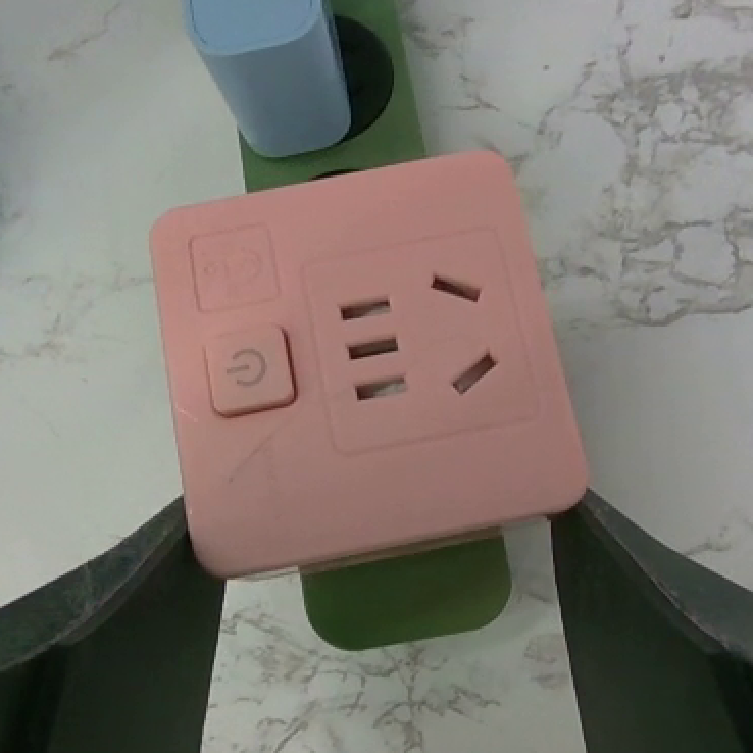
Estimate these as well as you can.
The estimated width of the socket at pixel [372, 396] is 5.8 centimeters.
